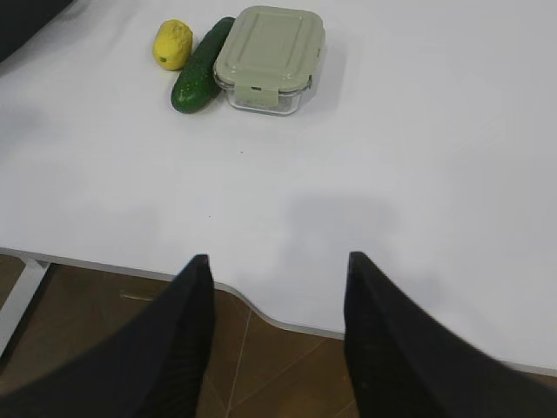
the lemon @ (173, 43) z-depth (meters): 0.499
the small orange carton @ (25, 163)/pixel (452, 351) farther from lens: small orange carton not found
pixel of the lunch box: (268, 57)
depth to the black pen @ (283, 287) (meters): not in the image
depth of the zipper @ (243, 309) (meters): not in this picture
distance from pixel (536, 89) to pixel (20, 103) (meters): 0.596
